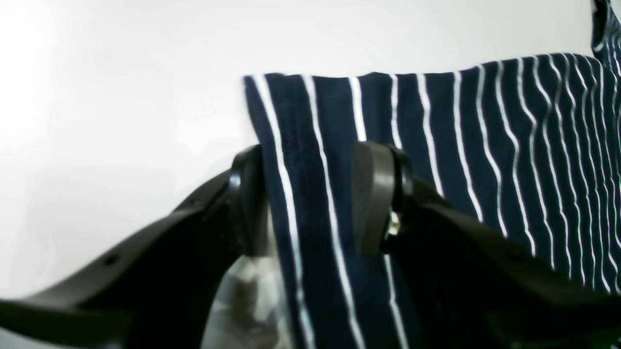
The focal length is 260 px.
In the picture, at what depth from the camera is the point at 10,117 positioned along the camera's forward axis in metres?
0.112

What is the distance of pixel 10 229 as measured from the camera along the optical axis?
0.110m
